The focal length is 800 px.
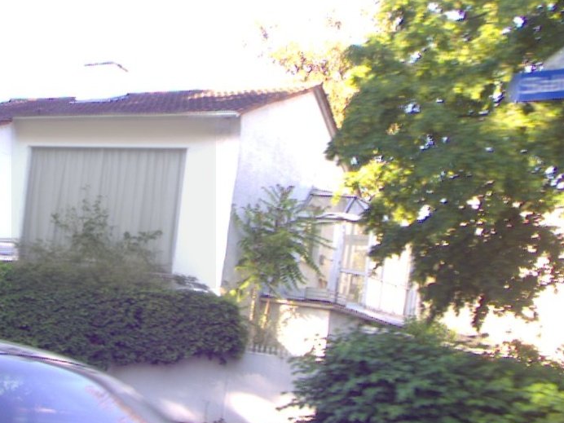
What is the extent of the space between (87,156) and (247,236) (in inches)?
185

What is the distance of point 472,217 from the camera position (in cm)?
1069

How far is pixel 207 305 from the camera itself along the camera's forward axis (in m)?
14.6

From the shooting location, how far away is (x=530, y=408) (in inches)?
332

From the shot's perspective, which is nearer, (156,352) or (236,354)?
(156,352)

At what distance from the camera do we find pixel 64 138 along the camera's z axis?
783 inches

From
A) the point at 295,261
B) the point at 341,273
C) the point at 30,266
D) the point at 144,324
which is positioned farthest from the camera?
the point at 341,273

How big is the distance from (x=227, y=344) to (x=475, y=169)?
24.8ft

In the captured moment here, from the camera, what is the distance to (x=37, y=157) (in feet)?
66.1

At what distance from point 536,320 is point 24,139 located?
14.1 meters

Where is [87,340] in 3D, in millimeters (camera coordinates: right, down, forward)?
(-3304, 2077, 13269)

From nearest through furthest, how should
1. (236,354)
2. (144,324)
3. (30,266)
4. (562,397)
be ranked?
(562,397)
(30,266)
(144,324)
(236,354)

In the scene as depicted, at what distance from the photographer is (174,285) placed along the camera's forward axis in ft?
49.4

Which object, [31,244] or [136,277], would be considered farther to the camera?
[31,244]

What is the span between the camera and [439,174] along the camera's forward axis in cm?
802

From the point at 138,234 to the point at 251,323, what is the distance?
3.71 m

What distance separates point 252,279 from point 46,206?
6.16 m

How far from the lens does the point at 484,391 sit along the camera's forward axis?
8.98m

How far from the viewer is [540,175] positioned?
9.07 metres

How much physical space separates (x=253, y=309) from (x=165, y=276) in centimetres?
383

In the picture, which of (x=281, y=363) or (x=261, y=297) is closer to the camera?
(x=281, y=363)

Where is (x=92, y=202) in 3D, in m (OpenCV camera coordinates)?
(-4.57, -0.24, 19.14)

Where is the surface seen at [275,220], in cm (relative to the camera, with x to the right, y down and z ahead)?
(-21, 21, 1863)
